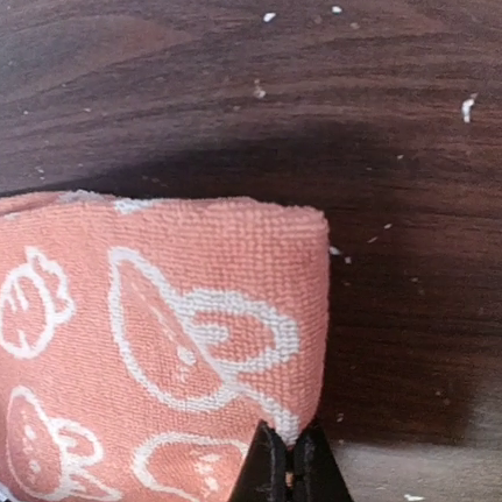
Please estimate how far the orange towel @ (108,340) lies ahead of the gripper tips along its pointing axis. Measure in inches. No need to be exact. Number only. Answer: 1
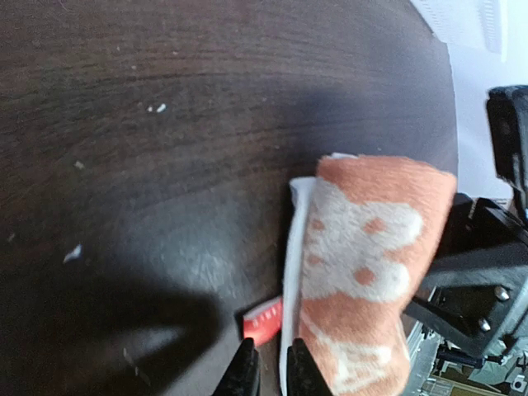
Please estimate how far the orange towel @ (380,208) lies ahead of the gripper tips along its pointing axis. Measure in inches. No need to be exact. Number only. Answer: 1
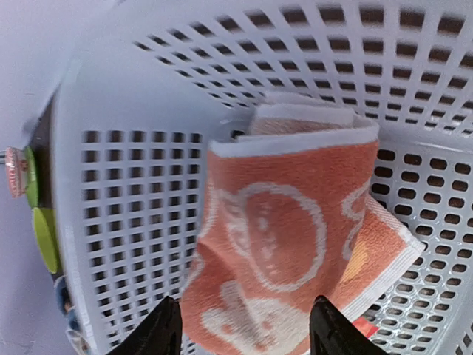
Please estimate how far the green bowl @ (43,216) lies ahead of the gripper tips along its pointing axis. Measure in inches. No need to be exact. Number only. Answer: 7
